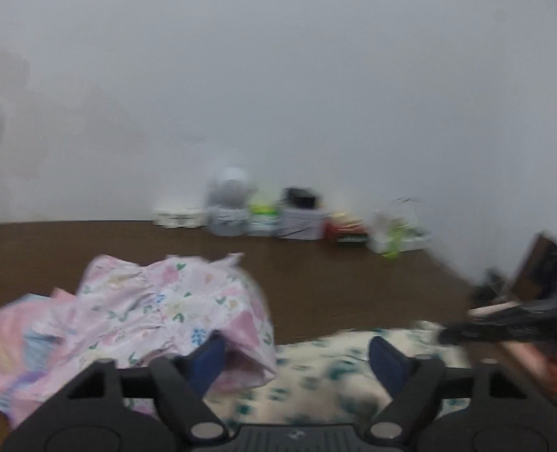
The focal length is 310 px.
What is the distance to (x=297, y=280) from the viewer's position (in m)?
0.421

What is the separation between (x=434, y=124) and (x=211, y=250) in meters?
0.638

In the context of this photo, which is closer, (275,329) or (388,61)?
(275,329)

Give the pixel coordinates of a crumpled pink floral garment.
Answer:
(146, 313)

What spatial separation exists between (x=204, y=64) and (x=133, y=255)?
371 mm

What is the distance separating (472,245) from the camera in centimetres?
90.4

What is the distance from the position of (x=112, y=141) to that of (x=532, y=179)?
50.09 inches

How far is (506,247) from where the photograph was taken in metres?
0.931

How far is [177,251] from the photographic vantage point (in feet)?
1.469

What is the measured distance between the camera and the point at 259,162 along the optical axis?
0.616 m

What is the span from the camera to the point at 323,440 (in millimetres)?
50

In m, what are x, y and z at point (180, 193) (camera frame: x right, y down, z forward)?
(-0.195, -0.068, 0.585)

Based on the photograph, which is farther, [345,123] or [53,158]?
[345,123]

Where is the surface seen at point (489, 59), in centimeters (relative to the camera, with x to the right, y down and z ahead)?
(61.8, -54.2, 66.6)

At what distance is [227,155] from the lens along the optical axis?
0.591 meters

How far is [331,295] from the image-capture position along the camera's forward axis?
394 millimetres

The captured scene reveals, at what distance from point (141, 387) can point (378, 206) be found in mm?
725

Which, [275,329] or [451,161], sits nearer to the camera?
[275,329]
